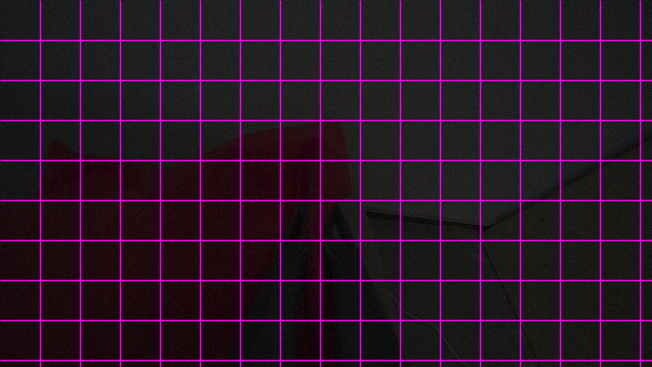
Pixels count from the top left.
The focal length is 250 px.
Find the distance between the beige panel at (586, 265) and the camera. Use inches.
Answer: around 21.6 inches
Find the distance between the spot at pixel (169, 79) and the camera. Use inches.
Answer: around 12.5 inches
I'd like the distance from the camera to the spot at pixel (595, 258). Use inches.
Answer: around 21.0 inches
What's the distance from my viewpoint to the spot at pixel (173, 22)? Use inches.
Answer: around 10.7 inches
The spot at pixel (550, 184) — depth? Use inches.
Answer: around 24.3 inches
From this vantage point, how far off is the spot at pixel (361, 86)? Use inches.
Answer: around 14.1 inches
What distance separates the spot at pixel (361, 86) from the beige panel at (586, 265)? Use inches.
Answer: around 26.0 inches
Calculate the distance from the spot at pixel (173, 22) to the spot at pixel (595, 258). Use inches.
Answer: around 34.8 inches
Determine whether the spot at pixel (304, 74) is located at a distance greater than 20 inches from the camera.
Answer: nope
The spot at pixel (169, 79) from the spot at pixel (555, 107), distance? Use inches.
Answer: around 24.2 inches
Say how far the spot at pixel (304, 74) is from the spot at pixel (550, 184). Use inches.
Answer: around 26.6 inches
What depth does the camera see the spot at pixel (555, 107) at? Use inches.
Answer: around 16.6 inches
